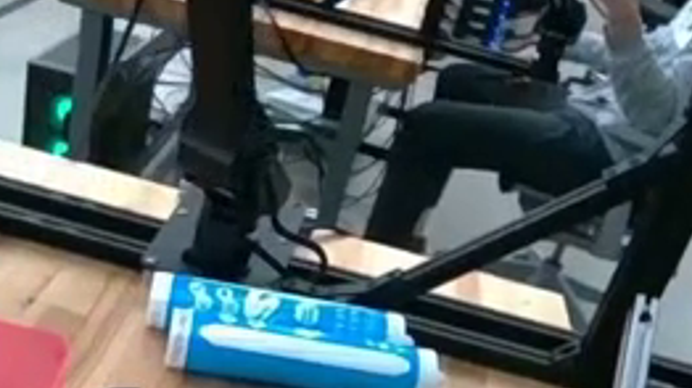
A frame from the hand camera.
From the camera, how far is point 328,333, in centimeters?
approximately 67.7 cm

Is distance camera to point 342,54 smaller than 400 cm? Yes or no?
yes

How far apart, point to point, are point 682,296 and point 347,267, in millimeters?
approximately 2325 mm

